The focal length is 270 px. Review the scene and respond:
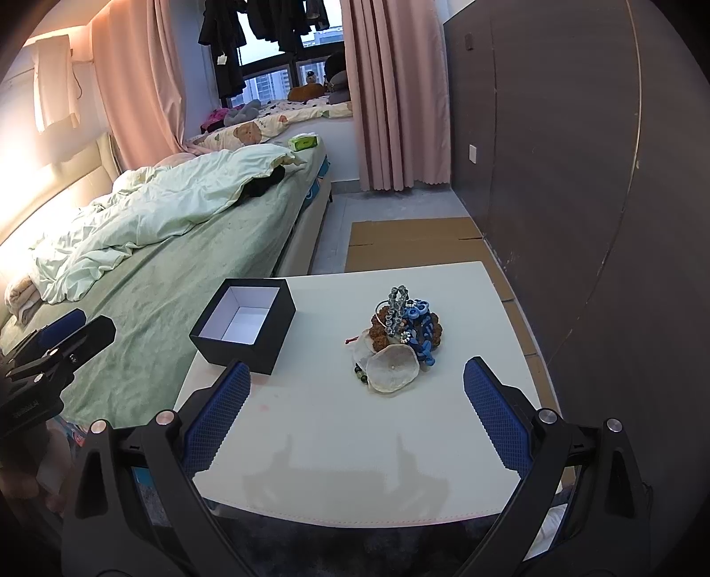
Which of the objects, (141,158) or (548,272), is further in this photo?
(141,158)

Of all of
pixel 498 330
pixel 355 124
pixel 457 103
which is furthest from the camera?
pixel 355 124

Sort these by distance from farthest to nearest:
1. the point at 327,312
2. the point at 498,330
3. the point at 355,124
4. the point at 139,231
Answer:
the point at 355,124 > the point at 139,231 > the point at 327,312 > the point at 498,330

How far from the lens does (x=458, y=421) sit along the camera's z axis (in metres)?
0.245

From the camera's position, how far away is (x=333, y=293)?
0.425 m

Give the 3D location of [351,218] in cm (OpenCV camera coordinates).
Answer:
(-2.6, -39.3, 159.7)

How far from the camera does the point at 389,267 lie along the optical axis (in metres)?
1.195

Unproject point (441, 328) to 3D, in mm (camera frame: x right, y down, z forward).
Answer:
(109, 55, 329)

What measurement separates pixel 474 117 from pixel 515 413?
4.835ft

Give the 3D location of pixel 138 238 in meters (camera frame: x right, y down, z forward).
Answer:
(-0.723, -0.155, 0.688)

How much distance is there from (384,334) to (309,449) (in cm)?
15.8

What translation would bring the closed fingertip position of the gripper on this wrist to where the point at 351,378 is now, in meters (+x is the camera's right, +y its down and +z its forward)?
(-0.006, 0.073, 0.178)

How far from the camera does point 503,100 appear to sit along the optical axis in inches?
30.13

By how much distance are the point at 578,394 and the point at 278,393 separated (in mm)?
755

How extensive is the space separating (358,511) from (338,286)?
32.5 centimetres

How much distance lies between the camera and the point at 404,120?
1.424 m

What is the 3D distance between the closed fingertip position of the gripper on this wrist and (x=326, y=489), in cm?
18.0

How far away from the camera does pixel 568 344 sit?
59.5 cm

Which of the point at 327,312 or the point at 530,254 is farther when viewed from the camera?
the point at 530,254

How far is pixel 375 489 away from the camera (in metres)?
0.203

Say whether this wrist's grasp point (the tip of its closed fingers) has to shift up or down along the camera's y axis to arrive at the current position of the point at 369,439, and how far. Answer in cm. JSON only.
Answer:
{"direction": "down", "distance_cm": 12.1}

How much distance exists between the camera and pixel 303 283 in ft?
1.488

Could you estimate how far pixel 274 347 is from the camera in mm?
333

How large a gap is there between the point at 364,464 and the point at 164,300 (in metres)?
0.494

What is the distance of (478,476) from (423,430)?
0.256ft

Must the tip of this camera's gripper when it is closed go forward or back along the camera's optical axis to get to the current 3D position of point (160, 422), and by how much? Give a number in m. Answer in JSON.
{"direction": "back", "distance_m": 0.071}

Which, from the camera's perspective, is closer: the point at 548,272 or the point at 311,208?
the point at 548,272
